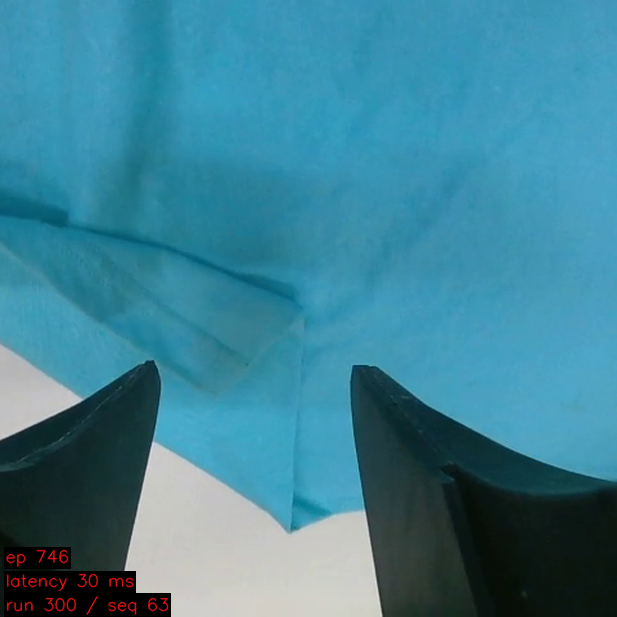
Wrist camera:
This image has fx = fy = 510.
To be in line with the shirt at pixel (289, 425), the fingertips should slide 11 millimetres to the right.
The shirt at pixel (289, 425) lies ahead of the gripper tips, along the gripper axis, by 24 millimetres.
